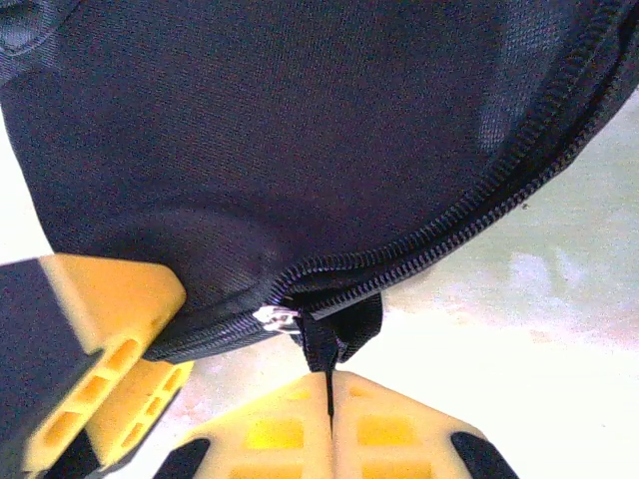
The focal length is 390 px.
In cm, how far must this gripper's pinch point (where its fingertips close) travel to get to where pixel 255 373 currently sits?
10.2

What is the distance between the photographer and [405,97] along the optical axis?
0.478ft

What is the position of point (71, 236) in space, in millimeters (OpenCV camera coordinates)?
(-115, -2, 177)

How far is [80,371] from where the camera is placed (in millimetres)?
97

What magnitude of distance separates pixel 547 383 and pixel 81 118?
0.24m

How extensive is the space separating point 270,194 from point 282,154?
1.8 centimetres

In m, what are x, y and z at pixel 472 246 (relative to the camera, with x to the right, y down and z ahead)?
(0.059, 0.003, 0.152)

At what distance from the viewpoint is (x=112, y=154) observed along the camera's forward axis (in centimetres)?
18.8

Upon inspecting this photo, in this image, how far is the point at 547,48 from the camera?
5.02 inches

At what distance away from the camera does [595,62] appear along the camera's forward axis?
0.12 m

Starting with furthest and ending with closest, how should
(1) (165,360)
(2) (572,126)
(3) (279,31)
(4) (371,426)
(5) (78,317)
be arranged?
1. (3) (279,31)
2. (1) (165,360)
3. (2) (572,126)
4. (5) (78,317)
5. (4) (371,426)

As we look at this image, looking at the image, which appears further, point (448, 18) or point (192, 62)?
point (192, 62)

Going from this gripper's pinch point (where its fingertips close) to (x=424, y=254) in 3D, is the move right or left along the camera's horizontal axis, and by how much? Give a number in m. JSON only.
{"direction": "right", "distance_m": 0.031}

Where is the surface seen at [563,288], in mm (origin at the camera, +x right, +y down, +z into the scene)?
(87, 18, 139)

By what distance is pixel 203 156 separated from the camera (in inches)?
7.04

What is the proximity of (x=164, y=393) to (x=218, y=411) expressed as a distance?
50 mm

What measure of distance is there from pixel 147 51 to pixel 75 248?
0.335 feet

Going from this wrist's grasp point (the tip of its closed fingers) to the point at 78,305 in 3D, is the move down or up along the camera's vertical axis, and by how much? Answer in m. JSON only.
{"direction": "up", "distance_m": 0.019}

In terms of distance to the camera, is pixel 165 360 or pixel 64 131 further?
pixel 64 131

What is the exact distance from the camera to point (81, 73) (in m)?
0.20

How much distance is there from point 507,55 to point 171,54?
15.0cm

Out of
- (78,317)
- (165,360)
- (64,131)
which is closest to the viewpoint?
(78,317)

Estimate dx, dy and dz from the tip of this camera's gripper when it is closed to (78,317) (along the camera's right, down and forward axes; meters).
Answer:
(-0.066, -0.016, 0.009)

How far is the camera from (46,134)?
0.651ft

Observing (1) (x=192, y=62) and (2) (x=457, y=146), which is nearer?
(2) (x=457, y=146)

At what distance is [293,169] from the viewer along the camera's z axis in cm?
16.4

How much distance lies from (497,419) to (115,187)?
0.625 feet
